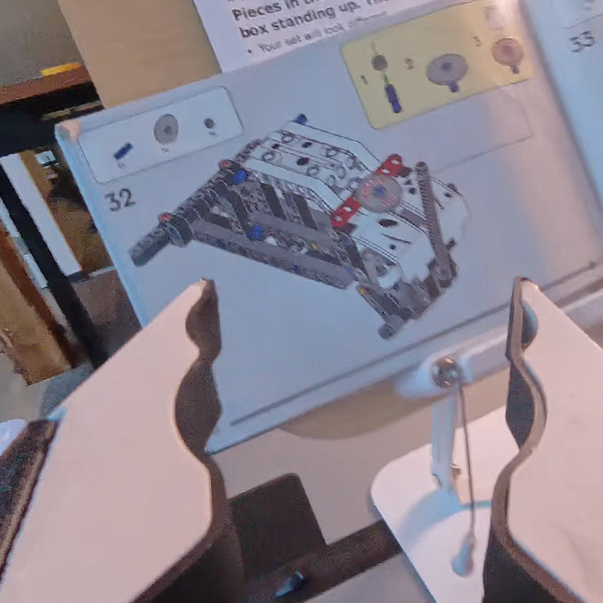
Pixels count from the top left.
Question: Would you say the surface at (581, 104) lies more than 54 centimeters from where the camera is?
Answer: No

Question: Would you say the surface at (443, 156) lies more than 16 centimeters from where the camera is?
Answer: Yes

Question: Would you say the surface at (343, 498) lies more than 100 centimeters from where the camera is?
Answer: No

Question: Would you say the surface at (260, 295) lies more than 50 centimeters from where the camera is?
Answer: No

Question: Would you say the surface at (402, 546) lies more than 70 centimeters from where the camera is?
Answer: No

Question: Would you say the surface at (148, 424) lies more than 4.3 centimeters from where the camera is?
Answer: Yes

